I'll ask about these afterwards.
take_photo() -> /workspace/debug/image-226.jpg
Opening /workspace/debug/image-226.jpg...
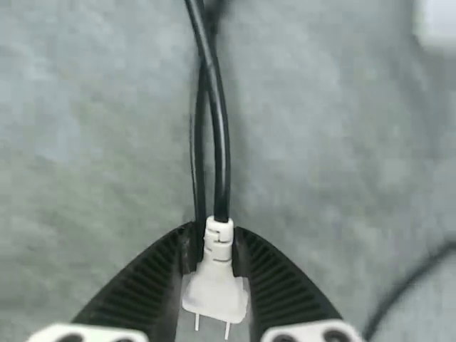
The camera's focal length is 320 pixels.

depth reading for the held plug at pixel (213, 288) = 0.126 metres.
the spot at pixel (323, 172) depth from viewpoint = 0.131 metres.
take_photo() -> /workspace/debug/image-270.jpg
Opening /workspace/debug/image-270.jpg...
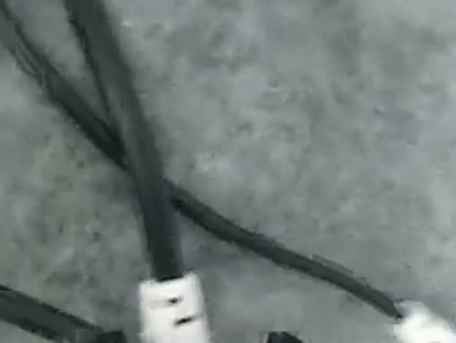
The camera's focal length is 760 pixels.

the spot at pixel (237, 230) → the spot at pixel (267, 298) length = 0.015 metres.
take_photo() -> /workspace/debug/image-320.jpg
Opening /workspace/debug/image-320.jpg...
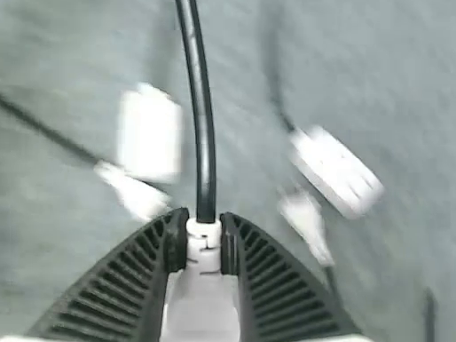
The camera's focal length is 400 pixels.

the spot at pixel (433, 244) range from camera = 0.292 metres.
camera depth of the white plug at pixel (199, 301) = 0.134 metres.
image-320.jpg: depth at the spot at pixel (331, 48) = 0.308 metres.
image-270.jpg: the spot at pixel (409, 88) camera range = 0.149 metres.
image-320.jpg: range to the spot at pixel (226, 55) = 0.291 metres.
